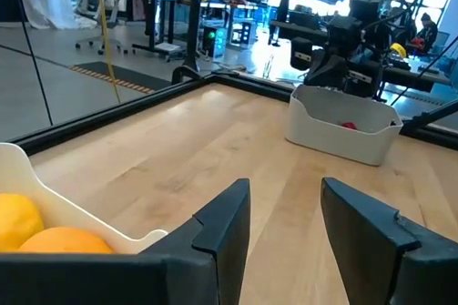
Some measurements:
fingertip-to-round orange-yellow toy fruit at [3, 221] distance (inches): 8.6
